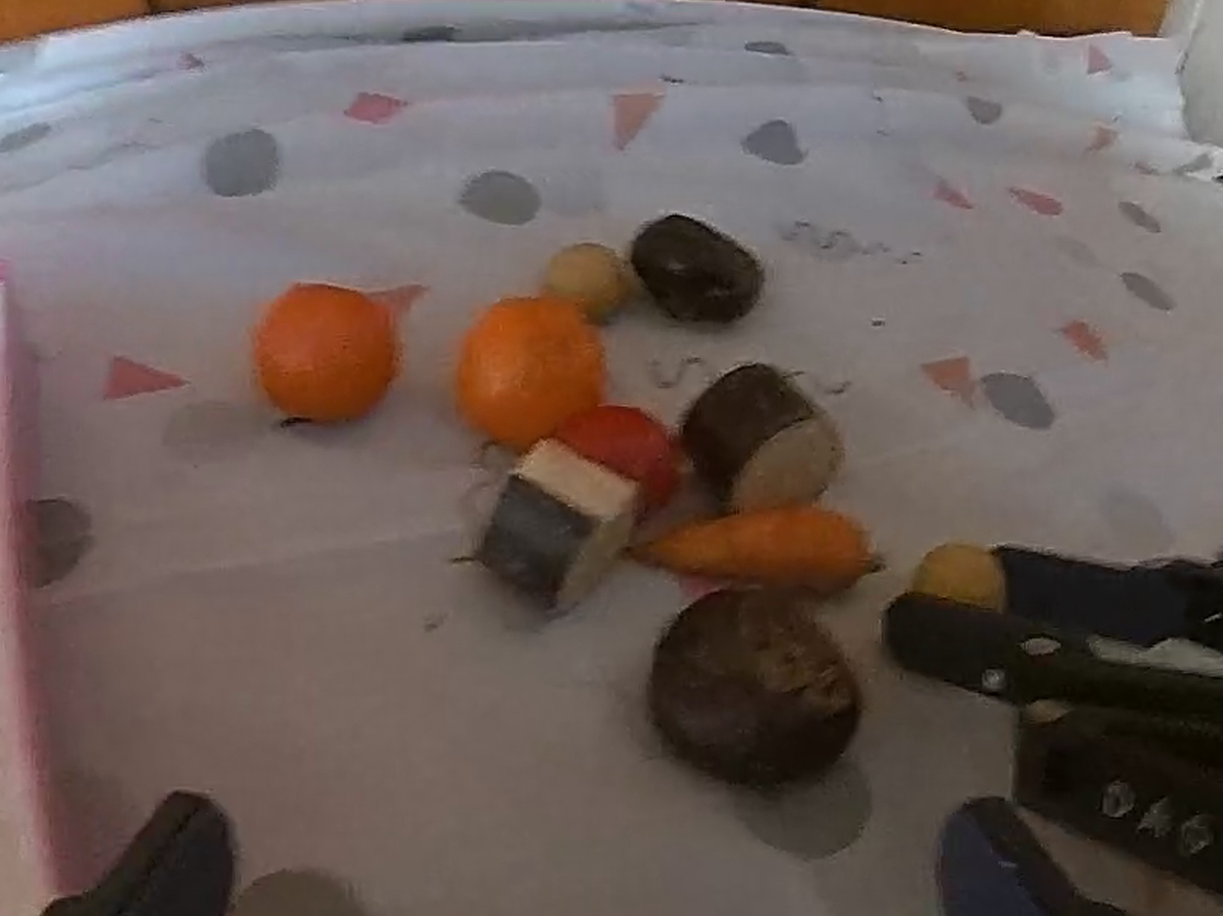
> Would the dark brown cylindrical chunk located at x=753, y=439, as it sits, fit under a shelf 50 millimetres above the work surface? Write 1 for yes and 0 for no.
1
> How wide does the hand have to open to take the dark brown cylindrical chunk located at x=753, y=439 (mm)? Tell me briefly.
Close to 39 millimetres.
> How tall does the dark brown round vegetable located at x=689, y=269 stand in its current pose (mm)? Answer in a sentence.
It's 20 millimetres tall.
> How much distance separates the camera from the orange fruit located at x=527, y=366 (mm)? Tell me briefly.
228 millimetres.
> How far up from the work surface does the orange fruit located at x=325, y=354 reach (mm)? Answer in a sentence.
It stands 30 millimetres high.
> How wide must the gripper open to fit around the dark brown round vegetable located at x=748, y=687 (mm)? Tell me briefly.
About 43 millimetres across.
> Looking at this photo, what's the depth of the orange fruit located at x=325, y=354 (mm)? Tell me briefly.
224 millimetres from the camera.
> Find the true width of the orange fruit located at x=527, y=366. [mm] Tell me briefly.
Around 41 millimetres across.
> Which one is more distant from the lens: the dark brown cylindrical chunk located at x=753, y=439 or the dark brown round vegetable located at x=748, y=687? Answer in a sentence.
I'd go with the dark brown cylindrical chunk.
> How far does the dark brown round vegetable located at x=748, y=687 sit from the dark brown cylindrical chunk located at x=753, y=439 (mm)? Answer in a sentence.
I'd say 68 millimetres.
